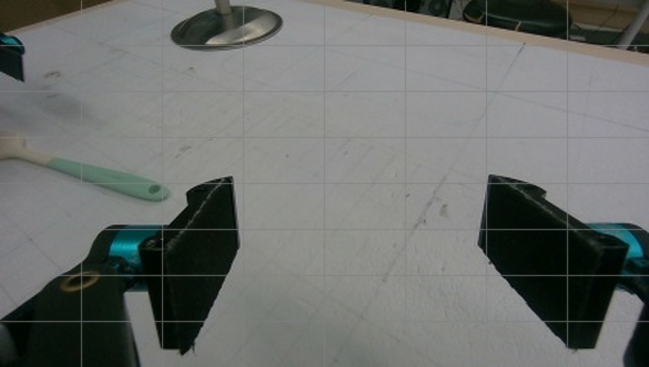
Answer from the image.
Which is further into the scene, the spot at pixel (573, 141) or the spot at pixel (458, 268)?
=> The spot at pixel (573, 141).
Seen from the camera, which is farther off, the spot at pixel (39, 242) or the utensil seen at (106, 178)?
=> The utensil seen at (106, 178).
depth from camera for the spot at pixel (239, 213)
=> 0.215 m.
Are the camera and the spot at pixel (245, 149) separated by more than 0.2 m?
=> Yes.
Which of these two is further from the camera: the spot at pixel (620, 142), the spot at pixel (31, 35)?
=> The spot at pixel (31, 35).
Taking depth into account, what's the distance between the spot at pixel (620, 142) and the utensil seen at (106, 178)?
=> 0.382 m.
